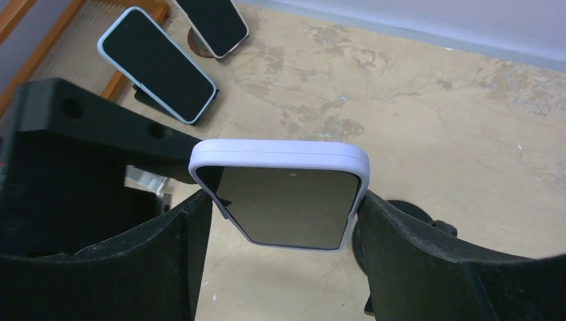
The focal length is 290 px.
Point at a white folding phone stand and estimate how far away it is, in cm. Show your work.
Location: (294, 184)
Opposite edges: (206, 191), (362, 197)
Span in the image = √((362 − 206)² + (197 − 191)²) = 156 px
Actual span ≈ 6.9 cm
Distance = focal length × actual span ÷ span in the image = 290 × 6.9 ÷ 156 = 12.8 cm
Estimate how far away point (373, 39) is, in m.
0.48
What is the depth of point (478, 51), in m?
0.46
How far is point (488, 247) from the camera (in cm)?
36.7
